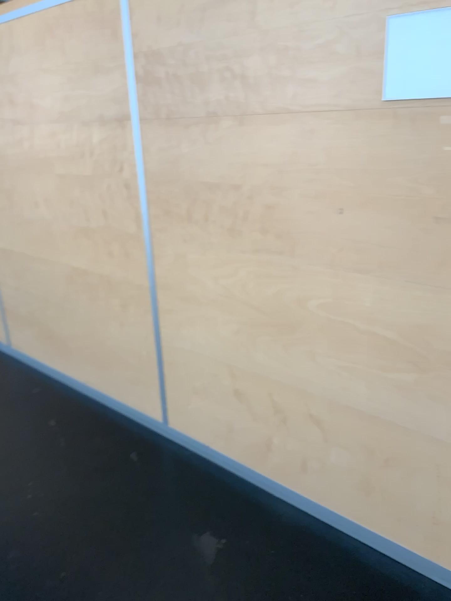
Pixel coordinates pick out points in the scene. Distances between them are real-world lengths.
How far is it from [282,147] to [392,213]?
42 cm

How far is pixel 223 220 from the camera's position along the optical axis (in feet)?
6.20

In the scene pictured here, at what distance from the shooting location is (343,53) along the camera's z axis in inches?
56.2

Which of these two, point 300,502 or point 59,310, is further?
point 59,310

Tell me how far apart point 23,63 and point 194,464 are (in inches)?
81.9

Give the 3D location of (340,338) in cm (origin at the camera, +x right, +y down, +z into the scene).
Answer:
(39, 15, 171)

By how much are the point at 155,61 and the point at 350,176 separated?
89cm

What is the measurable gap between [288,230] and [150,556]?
132 centimetres

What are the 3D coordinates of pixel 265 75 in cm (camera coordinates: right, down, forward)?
(13, -69, 160)

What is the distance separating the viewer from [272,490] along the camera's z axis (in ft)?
7.01

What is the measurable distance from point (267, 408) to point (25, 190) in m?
1.74

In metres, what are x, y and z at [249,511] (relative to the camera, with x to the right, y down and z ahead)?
(0.10, 0.90, 2.09)

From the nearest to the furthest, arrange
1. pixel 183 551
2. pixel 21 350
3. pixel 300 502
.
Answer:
pixel 183 551
pixel 300 502
pixel 21 350

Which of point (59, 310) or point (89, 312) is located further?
point (59, 310)

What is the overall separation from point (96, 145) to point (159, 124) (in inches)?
16.4

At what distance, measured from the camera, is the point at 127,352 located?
8.36 ft

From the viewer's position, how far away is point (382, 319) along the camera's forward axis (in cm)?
159

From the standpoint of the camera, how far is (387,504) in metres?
1.78

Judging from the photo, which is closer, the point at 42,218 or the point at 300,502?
the point at 300,502

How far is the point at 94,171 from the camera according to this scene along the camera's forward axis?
2.29 metres

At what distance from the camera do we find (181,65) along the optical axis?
1808 millimetres

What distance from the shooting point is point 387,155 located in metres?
1.42

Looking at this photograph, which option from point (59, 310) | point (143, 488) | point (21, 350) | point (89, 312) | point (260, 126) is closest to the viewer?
point (260, 126)
